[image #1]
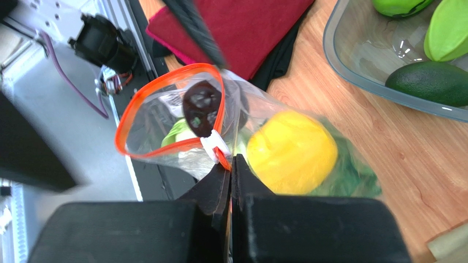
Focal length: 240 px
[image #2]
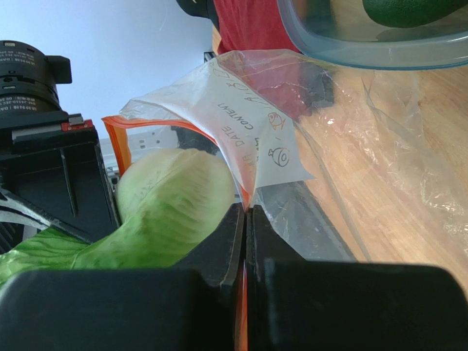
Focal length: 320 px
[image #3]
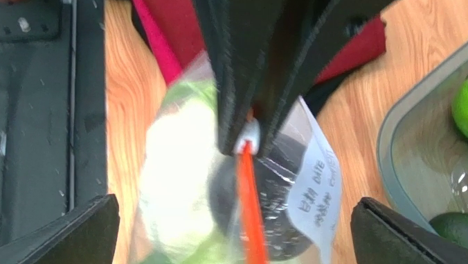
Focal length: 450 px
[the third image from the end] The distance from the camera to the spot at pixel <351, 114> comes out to 0.355 m.
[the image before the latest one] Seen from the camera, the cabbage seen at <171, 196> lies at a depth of 0.181 m.
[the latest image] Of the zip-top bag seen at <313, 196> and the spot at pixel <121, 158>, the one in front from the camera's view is the zip-top bag seen at <313, 196>.
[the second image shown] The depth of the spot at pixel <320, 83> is 0.367 m.
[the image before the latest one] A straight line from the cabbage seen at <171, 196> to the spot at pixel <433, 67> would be 0.154 m long.
